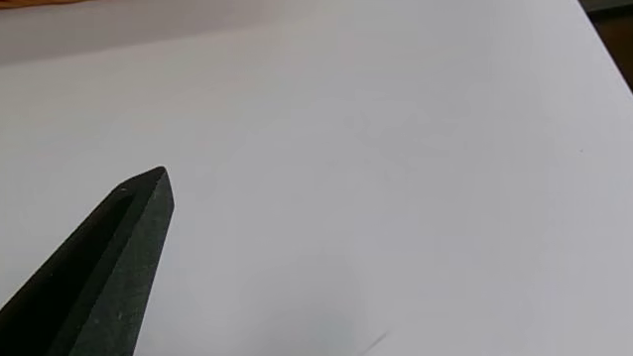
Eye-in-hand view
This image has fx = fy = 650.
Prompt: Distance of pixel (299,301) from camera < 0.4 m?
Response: Yep.

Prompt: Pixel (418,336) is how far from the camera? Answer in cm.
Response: 30.5 cm.

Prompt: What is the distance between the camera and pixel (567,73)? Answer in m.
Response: 0.405 m.

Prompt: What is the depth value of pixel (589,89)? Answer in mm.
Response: 400 mm.

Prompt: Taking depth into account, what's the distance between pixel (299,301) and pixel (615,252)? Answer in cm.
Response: 17.2 cm.

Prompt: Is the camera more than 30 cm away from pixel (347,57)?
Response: Yep.

